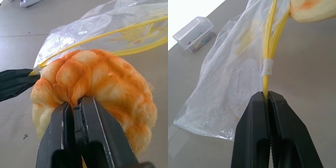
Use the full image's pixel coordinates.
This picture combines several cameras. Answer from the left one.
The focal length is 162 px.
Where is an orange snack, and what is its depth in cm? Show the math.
Location: (104, 88)
Opposite edges: (33, 88), (156, 108)
Size in the image = √((156 - 33)² + (108 - 88)²) = 125 px
Real size ≈ 8.0 cm
Distance from the camera = focal length × real size / size in the image = 162 × 8.0 / 125 = 10.4 cm
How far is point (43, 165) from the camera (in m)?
0.060
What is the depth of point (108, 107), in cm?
9.7
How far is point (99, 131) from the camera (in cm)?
6.3
